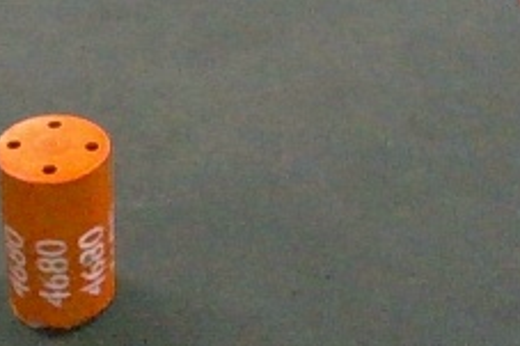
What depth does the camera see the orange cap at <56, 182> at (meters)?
I'd estimate 0.338 m.
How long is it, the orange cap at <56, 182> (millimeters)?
Probably 87 mm.
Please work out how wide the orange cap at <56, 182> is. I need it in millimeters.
roughly 41 mm
